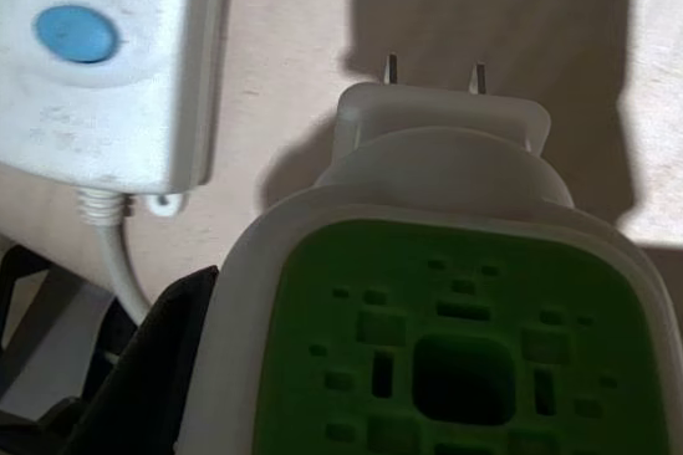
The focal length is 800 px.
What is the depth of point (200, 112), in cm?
20.8
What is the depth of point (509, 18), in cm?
19.6
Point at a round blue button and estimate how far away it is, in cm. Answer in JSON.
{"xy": [76, 34], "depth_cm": 19.6}
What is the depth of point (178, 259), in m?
0.236
